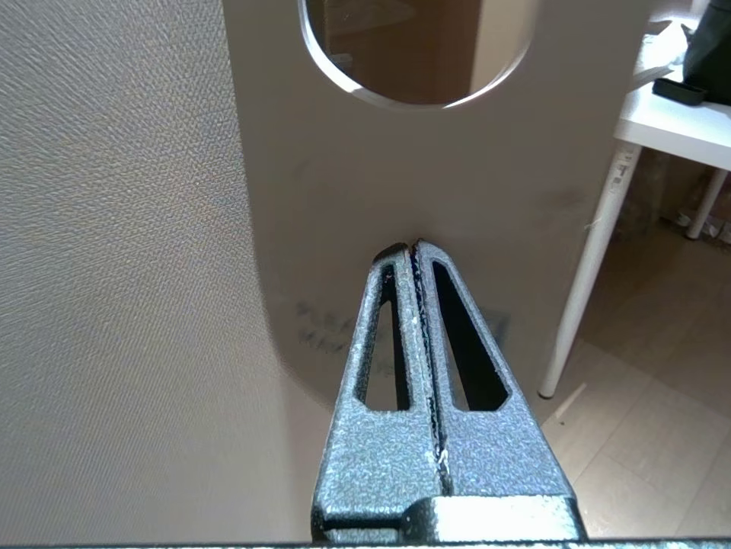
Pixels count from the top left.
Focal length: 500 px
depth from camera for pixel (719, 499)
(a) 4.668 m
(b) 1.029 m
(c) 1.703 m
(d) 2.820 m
b
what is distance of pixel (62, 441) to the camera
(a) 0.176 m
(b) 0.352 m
a
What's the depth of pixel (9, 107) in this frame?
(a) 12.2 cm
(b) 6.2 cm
a
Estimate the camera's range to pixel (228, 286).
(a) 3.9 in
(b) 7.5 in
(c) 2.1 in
b
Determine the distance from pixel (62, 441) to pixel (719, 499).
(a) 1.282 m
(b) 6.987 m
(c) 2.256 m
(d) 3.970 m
a
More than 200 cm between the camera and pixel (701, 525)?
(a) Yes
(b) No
b
